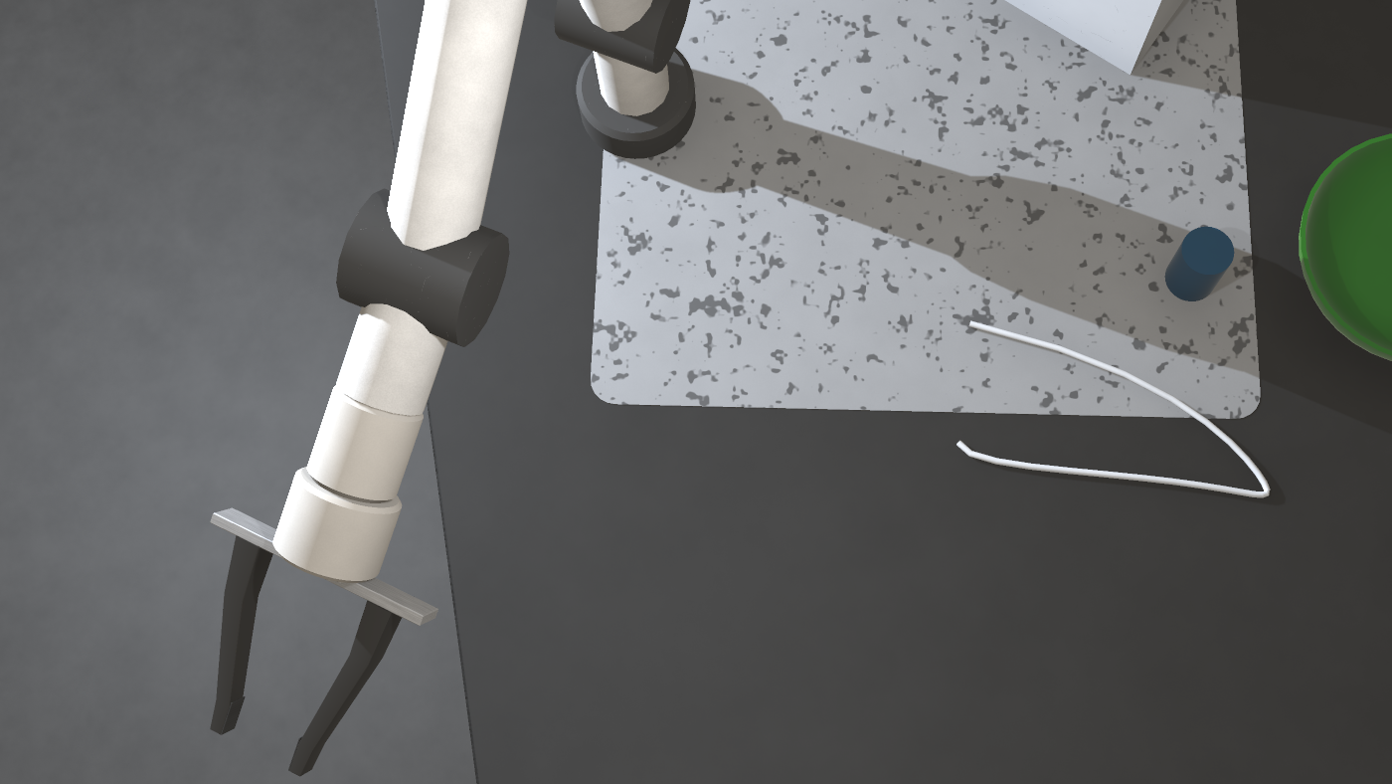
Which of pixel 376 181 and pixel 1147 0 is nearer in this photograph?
pixel 1147 0

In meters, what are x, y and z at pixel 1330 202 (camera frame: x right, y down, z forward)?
(0.409, -0.122, 1.131)

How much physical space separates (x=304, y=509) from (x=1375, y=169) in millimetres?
712

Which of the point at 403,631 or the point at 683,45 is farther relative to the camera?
the point at 403,631

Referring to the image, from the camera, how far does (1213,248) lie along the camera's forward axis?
109.9 centimetres

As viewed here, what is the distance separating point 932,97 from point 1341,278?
29.2 cm

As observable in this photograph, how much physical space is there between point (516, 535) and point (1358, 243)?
576 millimetres

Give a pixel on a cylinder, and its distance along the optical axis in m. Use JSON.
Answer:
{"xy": [1199, 264], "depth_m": 1.096}

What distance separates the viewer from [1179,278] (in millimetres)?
1117

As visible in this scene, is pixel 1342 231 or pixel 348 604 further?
pixel 348 604

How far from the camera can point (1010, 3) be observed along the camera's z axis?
120.8 centimetres

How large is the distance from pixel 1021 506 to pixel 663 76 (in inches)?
14.04

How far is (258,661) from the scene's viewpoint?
6.621 ft

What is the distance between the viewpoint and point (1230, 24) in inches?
47.15

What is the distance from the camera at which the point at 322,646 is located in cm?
202.1

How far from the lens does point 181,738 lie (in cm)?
199.5

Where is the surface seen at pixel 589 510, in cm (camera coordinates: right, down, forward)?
(-6.8, 7.5, 111.3)

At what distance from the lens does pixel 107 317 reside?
7.060ft
